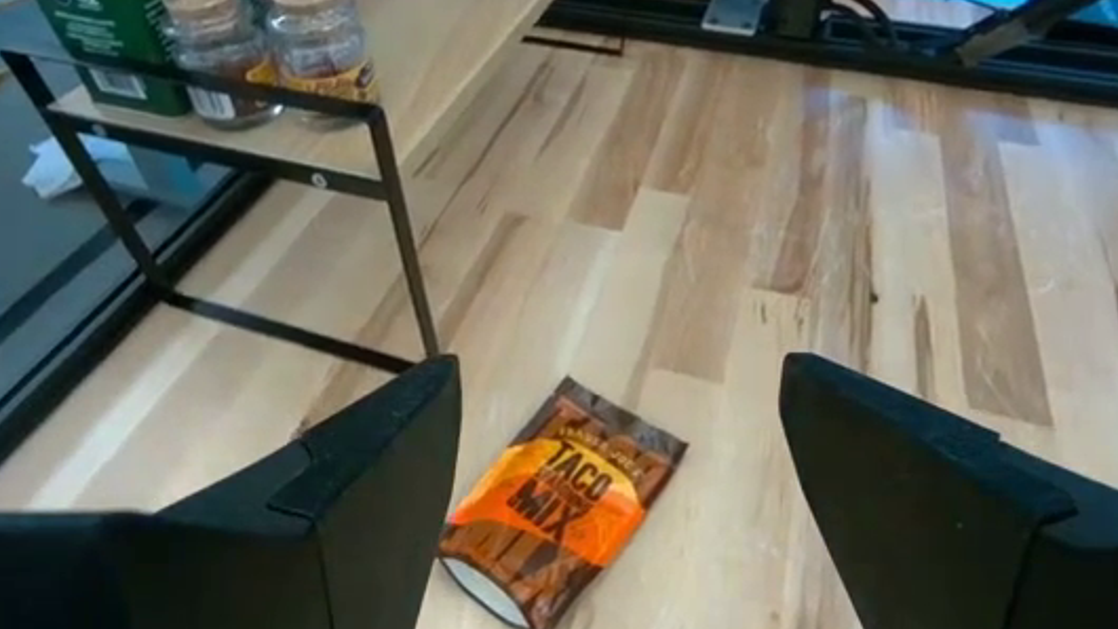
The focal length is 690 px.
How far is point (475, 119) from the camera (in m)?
0.598
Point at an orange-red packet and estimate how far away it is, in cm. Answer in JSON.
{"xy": [543, 524], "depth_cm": 31.9}
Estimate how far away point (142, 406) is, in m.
0.393
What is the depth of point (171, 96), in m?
0.319
